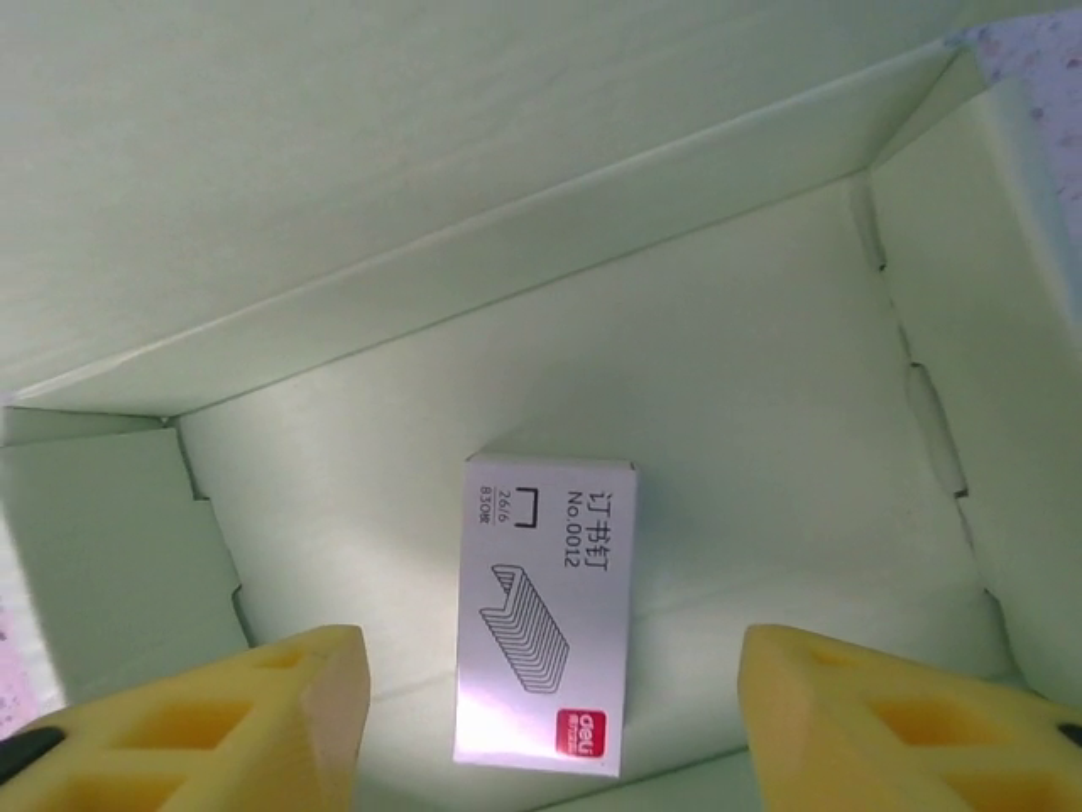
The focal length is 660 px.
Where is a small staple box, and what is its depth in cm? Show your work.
Pixel: (545, 613)
Opposite edges: (536, 768), (551, 461)
Size in pixels = sqrt((551 - 536)^2 + (768 - 461)^2) = 307 px
Real size ≈ 5.4 cm
Distance = focal length * real size / size in pixels = 660 * 5.4 / 307 = 11.6 cm
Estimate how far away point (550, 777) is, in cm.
13.3
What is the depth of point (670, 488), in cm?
12.9
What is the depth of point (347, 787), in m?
0.088
